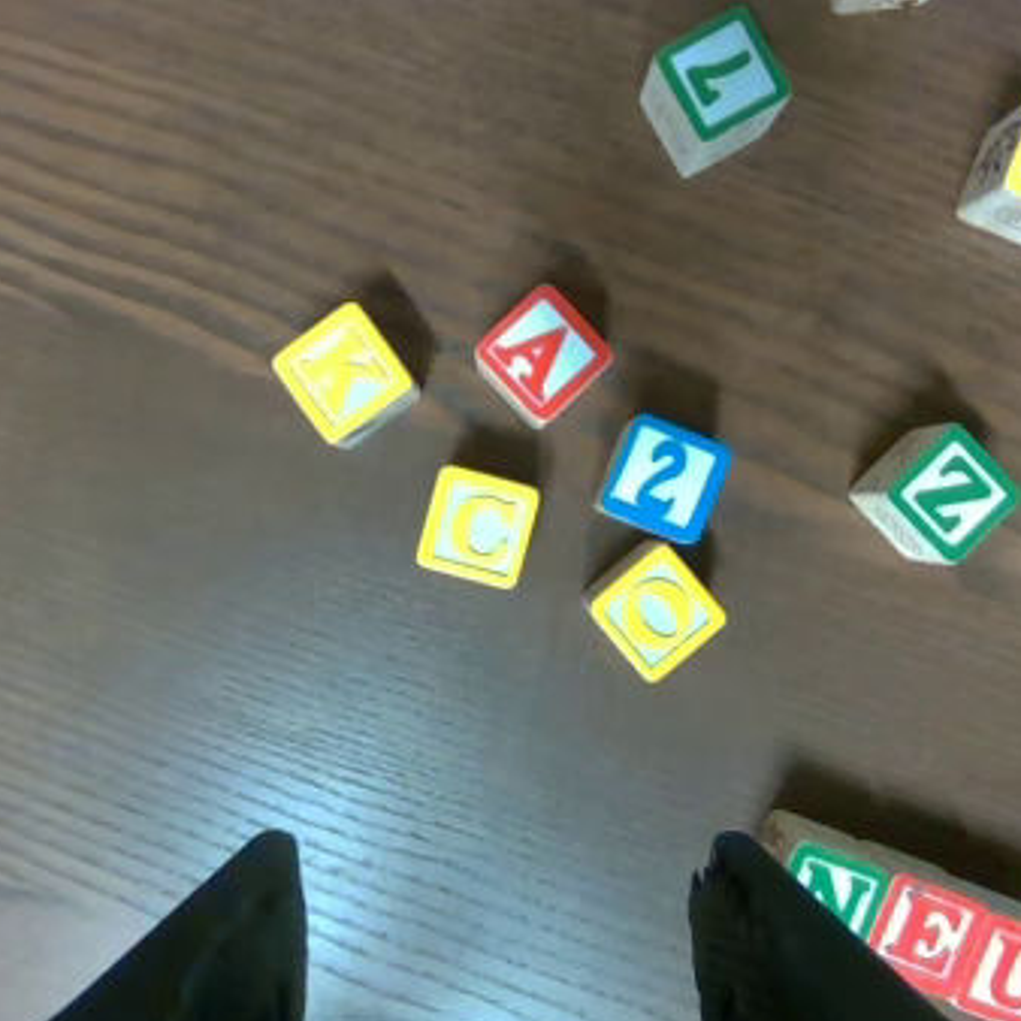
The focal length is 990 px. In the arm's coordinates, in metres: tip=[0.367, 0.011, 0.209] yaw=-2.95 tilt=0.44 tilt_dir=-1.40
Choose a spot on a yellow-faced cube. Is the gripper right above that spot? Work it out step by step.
Yellow-faced cube: pixel (653, 611)
Going straight down, the gripper lands at: (476, 639)
Gap right in the picture ≈ 0.050 m
Gap up in the picture ≈ 0.013 m
Picture right, in the arm's axes = (cos(yaw), sin(yaw)) = (cos(-2.95), sin(-2.95)) = (-0.982, -0.190)
Picture up, in the arm's axes = (-sin(yaw), cos(yaw)) = (0.190, -0.982)
Move = gap right × picture right + gap up × picture up = 0.050 × (-0.982, -0.190) + 0.013 × (0.190, -0.982) = (-0.047, -0.022) m
Target = tip + move = (0.367, 0.011) + (-0.047, -0.022) = (0.320, -0.011) m
Distance to move = √((-0.047)² + (-0.022)²) = 0.052 m
Lined up (within 0.02 m)? 0.052 ≥ 0.02, so no
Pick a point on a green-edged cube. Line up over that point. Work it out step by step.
Green-edged cube: pixel (937, 493)
Going straight down, the gripper lands at: (476, 639)
Gap right in the picture ≈ 0.130 m
Gap up in the picture ≈ 0.047 m
Picture right, in the arm's axes = (cos(yaw), sin(yaw)) = (cos(-2.95), sin(-2.95)) = (-0.982, -0.190)
Picture up, in the arm's axes = (-sin(yaw), cos(yaw)) = (0.190, -0.982)
Move = gap right × picture right + gap up × picture up = 0.130 × (-0.982, -0.190) + 0.047 × (0.190, -0.982) = (-0.119, -0.071) m
Target = tip + move = (0.367, 0.011) + (-0.119, -0.071) = (0.248, -0.060) m
Distance to move = √((-0.119)² + (-0.071)²) = 0.139 m
Lined up before moving (within 0.02 m)? 0.139 ≥ 0.02, so no
